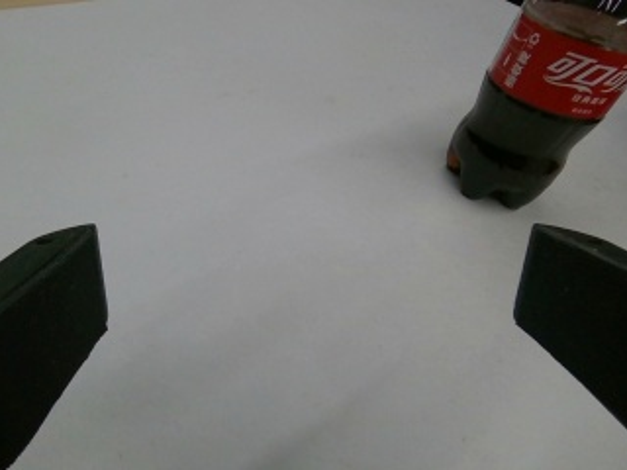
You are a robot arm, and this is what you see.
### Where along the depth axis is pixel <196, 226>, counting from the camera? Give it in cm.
20.9

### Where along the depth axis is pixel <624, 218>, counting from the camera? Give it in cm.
28.4

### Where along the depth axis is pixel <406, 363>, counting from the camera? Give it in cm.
18.3

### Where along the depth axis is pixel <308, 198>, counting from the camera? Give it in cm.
23.8

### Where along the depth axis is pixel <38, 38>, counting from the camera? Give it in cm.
29.9

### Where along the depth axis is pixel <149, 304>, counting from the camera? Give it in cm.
17.5

